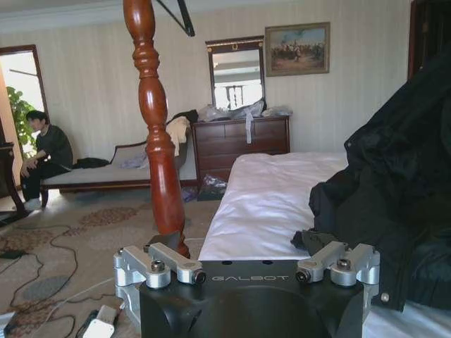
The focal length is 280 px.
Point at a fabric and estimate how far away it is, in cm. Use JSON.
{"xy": [53, 142], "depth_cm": 329.5}
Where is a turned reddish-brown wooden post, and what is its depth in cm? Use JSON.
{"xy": [138, 10], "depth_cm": 73.4}
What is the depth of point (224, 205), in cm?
91.8
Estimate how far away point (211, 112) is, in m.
3.373
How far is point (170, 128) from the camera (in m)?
3.143
